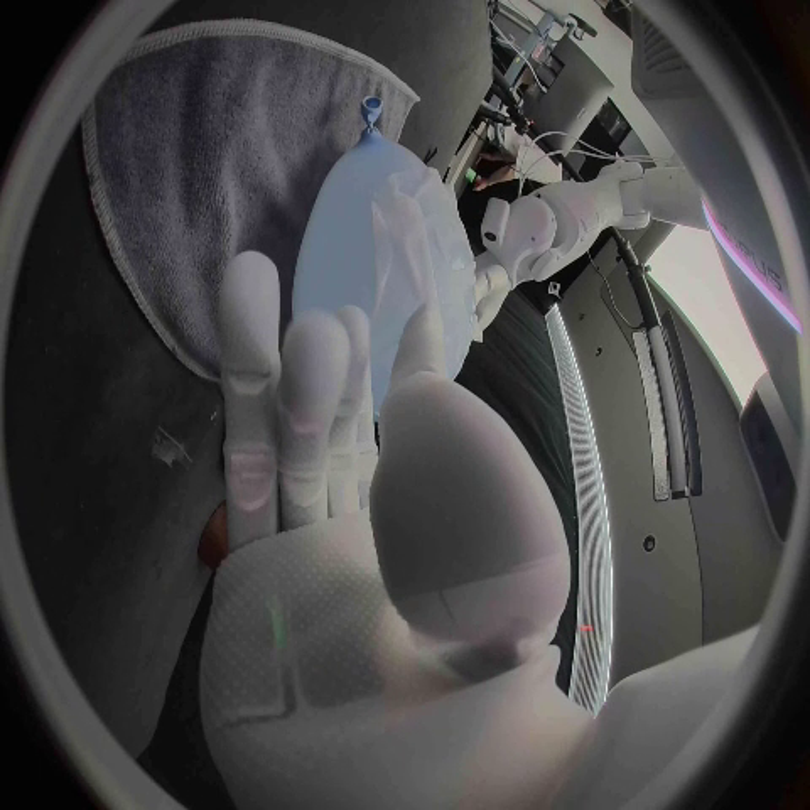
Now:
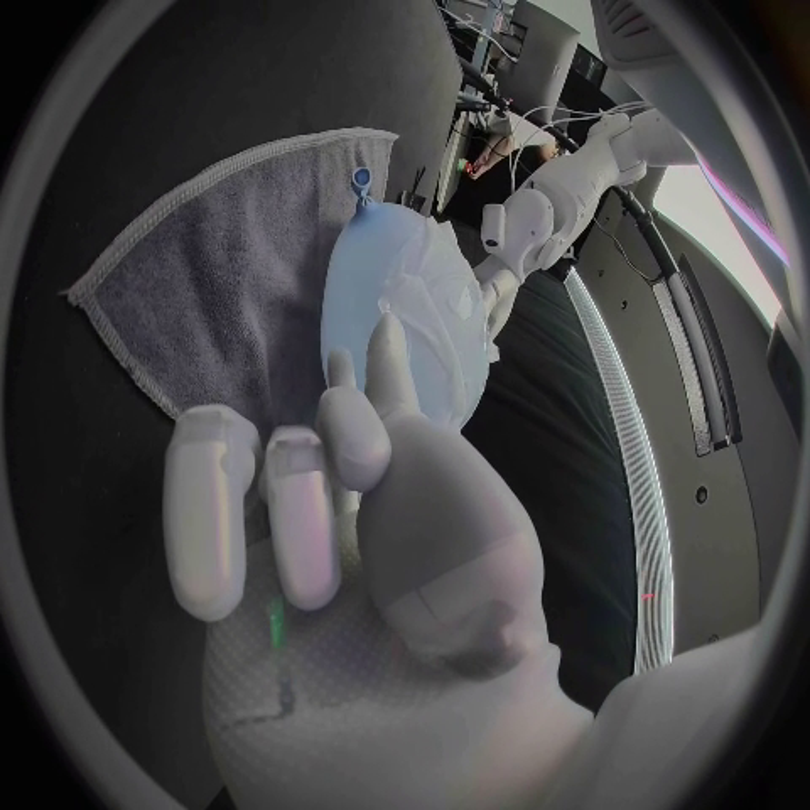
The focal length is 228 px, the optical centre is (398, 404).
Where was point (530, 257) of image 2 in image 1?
[525, 264]
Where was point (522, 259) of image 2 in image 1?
[517, 262]
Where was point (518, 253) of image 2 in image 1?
[515, 256]
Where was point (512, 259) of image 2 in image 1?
[508, 259]
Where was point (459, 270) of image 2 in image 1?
[457, 227]
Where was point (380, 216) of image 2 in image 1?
[382, 146]
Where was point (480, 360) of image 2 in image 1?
[463, 328]
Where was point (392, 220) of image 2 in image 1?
[393, 153]
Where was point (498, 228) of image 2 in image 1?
[500, 223]
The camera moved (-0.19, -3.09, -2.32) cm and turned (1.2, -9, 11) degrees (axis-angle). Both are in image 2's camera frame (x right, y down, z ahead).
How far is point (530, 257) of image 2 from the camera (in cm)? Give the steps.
Match in image 1: (525, 264)
Lens distortion: too large to triangulate
Estimated depth ≈ 30.2 cm
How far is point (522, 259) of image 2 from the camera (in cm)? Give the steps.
Match in image 1: (517, 262)
Lens distortion: too large to triangulate
Estimated depth ≈ 29.3 cm
